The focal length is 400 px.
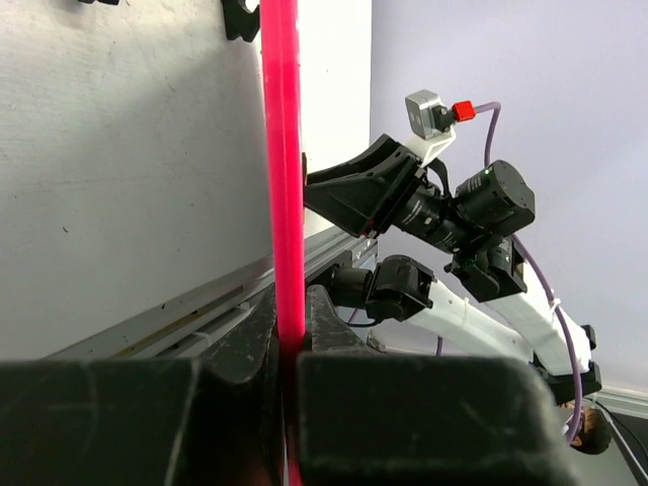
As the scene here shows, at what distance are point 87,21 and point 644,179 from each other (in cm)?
82.8

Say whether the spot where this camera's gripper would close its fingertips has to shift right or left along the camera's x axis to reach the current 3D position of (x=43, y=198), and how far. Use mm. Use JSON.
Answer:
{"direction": "left", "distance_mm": 138}

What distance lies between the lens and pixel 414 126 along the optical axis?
41.7cm

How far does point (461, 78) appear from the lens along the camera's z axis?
0.744 metres

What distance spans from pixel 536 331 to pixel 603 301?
0.357 m

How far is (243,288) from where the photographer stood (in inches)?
16.05

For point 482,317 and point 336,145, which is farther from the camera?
point 336,145

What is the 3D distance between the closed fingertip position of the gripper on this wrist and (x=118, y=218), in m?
0.161

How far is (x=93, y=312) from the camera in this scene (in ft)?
0.787

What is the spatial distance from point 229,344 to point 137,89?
22.9 centimetres

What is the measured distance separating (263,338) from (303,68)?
0.454 metres

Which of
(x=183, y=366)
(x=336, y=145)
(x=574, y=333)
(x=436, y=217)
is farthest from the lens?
(x=336, y=145)

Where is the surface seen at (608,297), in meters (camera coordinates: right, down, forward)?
(0.546, 0.094, 0.736)

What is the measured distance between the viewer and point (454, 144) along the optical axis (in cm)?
77.4

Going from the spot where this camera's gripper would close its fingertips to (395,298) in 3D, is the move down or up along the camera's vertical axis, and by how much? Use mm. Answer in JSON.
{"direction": "down", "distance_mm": 53}

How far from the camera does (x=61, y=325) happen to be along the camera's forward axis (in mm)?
221

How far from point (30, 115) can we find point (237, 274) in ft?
0.739

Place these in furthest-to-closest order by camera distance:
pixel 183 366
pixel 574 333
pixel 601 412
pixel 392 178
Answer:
1. pixel 601 412
2. pixel 574 333
3. pixel 392 178
4. pixel 183 366

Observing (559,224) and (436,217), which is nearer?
(436,217)

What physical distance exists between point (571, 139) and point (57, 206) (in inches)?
31.07

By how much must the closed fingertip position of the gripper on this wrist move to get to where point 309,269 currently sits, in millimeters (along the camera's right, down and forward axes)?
(-5, 15, 399)

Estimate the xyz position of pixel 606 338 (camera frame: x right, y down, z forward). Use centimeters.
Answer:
(55.7, 17.6, 75.3)

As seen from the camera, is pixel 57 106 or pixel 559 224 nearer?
pixel 57 106

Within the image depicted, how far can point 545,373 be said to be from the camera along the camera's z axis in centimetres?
54.0

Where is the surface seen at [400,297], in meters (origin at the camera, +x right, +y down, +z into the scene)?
(0.113, 0.067, 0.534)

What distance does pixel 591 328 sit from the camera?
1.805ft

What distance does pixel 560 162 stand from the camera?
716 mm
